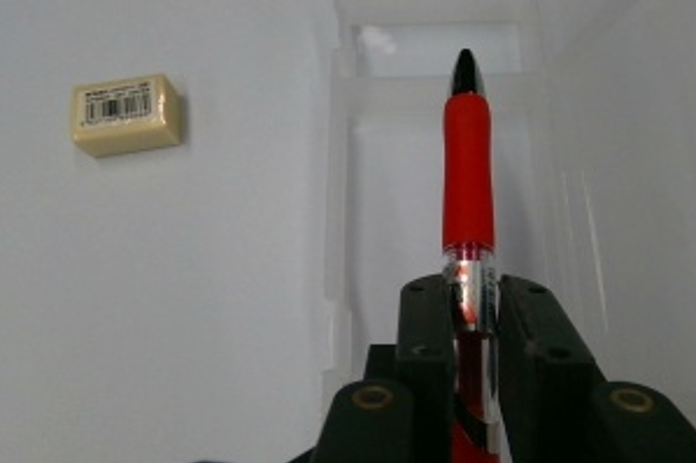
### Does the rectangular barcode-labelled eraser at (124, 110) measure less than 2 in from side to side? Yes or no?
Yes

